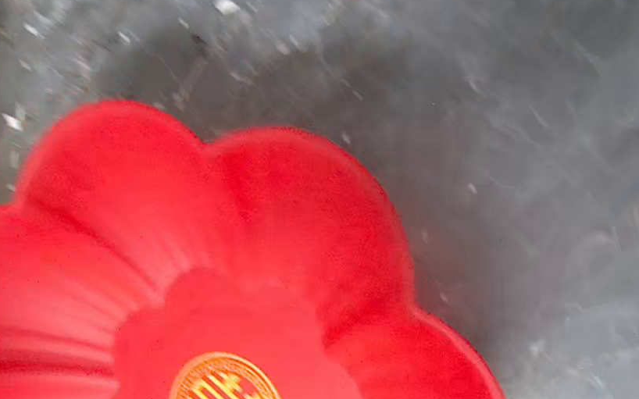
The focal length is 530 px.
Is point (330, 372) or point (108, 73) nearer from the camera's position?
point (330, 372)

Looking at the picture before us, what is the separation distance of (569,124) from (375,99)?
0.074 m

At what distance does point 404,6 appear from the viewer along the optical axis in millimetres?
218

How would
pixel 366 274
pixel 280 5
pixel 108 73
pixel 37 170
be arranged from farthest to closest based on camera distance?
pixel 108 73 > pixel 280 5 > pixel 37 170 > pixel 366 274

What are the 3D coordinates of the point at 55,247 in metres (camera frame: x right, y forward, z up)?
(-0.114, 0.231, -0.021)

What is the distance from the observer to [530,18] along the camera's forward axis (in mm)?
203

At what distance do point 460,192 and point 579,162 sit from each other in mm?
44

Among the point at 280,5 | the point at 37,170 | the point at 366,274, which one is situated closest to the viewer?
the point at 366,274

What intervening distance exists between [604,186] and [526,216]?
2.8 centimetres

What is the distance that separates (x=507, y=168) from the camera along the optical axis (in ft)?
0.669

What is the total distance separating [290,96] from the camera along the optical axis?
0.233 meters

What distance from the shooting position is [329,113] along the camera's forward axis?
22.7 centimetres

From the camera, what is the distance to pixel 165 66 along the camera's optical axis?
0.829 ft

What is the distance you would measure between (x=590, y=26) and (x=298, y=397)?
0.585ft

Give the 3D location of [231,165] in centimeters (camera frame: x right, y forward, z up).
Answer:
(-3.1, 19.2, 1.0)

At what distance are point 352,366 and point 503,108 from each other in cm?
11.3

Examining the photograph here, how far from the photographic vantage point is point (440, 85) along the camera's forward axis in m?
0.213

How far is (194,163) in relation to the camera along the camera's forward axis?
0.650 ft

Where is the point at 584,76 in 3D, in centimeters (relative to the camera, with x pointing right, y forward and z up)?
(9.5, 19.7, 4.0)

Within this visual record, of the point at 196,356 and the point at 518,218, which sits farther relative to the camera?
the point at 196,356

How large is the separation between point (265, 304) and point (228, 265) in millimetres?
23

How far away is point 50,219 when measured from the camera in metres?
0.223
